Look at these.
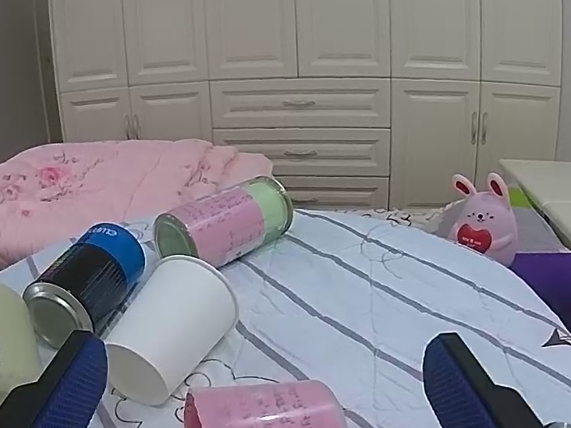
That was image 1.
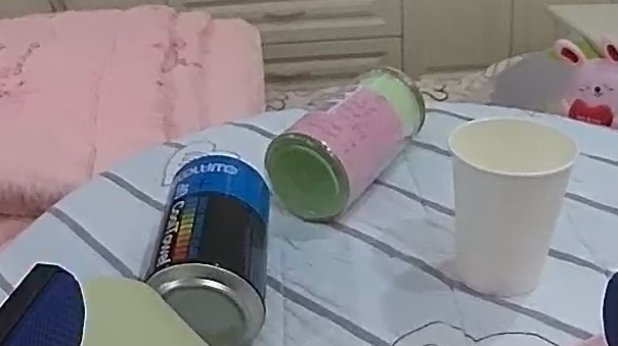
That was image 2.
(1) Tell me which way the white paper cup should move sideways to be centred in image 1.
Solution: right
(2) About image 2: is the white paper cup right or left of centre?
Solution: right
